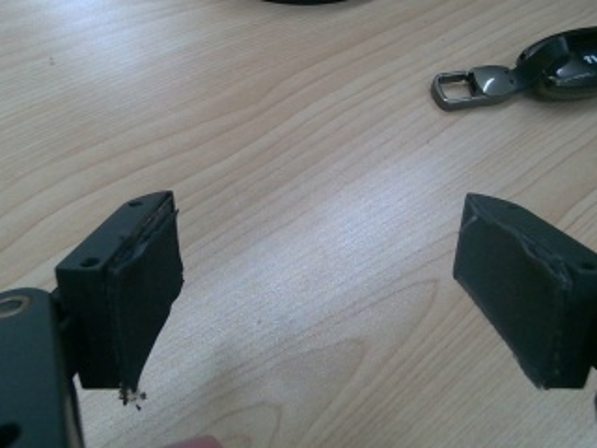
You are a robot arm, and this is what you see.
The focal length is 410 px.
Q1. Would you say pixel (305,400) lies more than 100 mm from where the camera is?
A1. Yes

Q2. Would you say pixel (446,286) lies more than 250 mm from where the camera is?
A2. No

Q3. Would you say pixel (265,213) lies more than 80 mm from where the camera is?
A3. Yes

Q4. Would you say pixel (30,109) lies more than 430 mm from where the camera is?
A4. No

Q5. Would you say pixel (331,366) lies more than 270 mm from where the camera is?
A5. No

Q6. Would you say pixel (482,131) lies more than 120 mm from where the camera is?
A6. Yes

